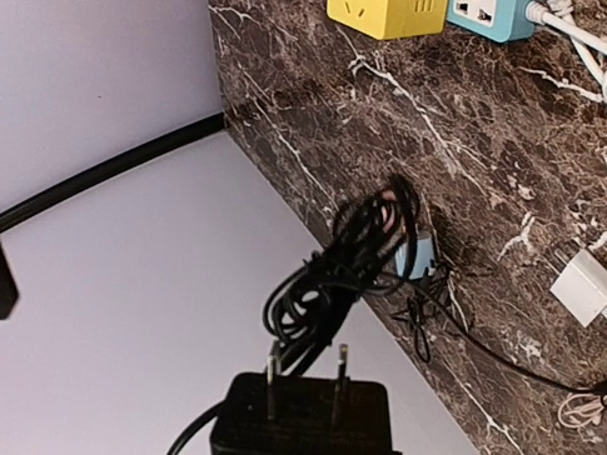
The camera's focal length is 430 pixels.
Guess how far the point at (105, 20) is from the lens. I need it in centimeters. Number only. 66.3
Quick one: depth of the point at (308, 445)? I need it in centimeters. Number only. 7.2
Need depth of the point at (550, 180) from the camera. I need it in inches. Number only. 11.3
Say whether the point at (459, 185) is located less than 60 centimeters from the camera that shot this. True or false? true
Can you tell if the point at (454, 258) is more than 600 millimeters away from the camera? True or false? false
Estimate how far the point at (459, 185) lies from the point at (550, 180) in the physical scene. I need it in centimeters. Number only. 10.1
